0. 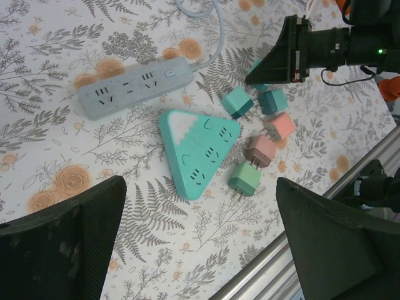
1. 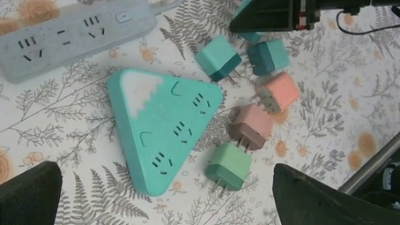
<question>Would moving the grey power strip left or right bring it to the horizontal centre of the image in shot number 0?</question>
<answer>Right.</answer>
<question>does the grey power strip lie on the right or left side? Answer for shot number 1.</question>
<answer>Left.</answer>
